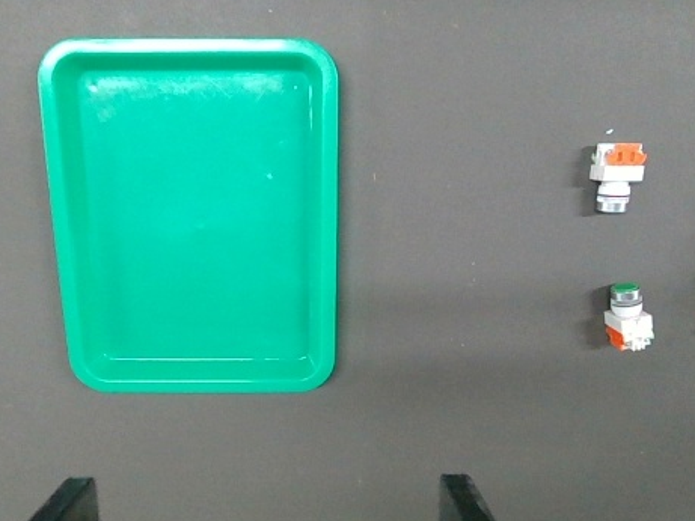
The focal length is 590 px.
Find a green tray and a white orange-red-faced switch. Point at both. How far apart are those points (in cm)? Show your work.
Green tray: pixel (190, 148), depth: about 55.0 cm
White orange-red-faced switch: pixel (615, 163), depth: about 53.2 cm
Offset across the image: about 39.3 cm
Depth offset = 55.0 - 53.2 = 1.8 cm
Total distance = sqrt(offset across the image^2 + depth offset^2) = sqrt(39.3^2 + 1.8^2) = 39.3 cm
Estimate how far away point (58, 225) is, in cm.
54.1
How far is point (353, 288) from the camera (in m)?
0.59
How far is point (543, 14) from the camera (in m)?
0.52
